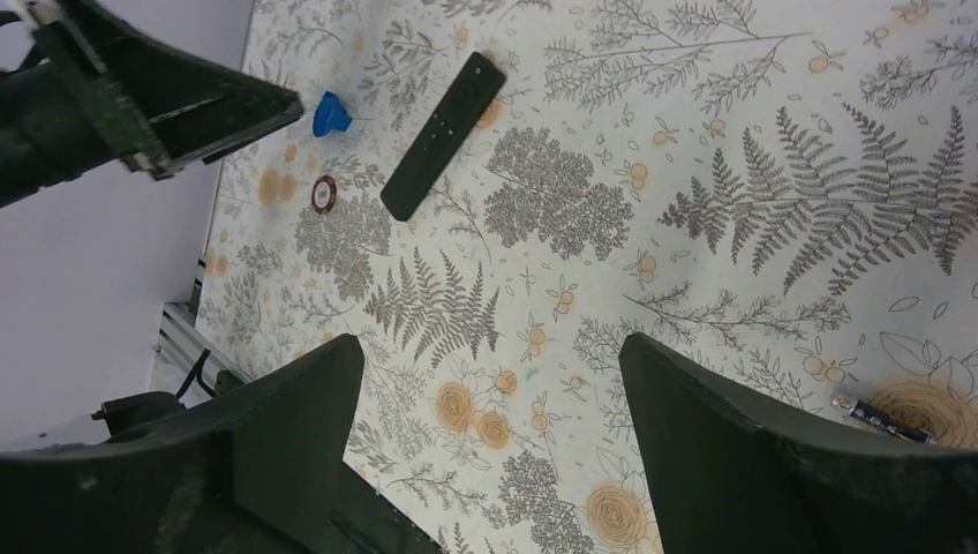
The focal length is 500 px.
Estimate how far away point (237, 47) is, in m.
0.680
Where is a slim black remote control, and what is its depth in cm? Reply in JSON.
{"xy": [473, 89], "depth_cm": 38.8}
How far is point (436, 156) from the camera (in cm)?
41.0
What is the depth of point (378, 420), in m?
0.456
